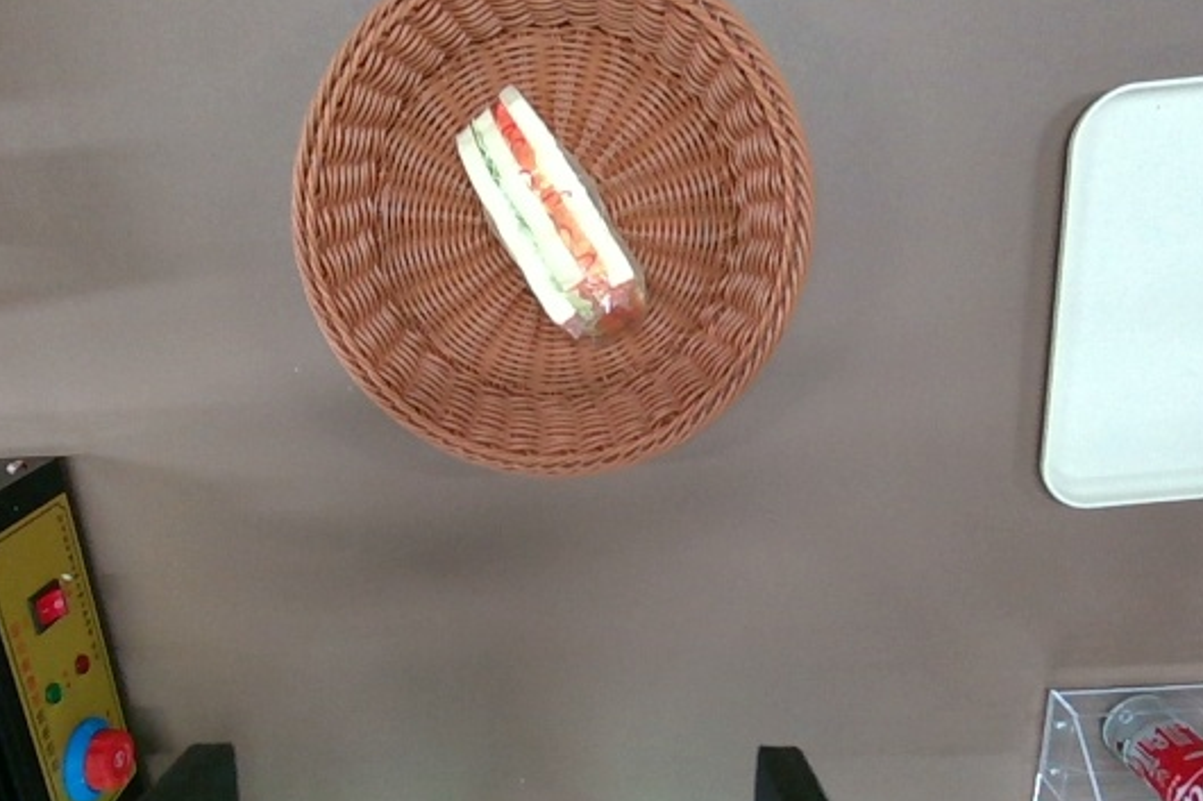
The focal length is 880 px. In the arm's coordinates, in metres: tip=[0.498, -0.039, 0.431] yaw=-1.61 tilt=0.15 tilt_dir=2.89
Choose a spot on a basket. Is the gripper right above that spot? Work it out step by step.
Basket: pixel (711, 205)
Going straight down, the gripper lands at: (565, 358)
Offset right in the image ≈ 0.088 m
Offset up in the image ≈ 0.094 m
Image right, in the arm's axes = (cos(yaw), sin(yaw)) = (cos(-1.61), sin(-1.61)) = (-0.039, -0.999)
Image up, in the arm's axes = (-sin(yaw), cos(yaw)) = (0.999, -0.039)
Move = offset right · image right + offset up · image up = 0.088 · (-0.039, -0.999) + 0.094 · (0.999, -0.039) = (0.090, -0.092) m
Goal = tip + move = (0.498, -0.039) + (0.090, -0.092) = (0.588, -0.131) m
Length of the move = √(0.090² + (-0.092)²) = 0.129 m
Lined up (within 0.02 m)? 0.129 ≥ 0.02, so no
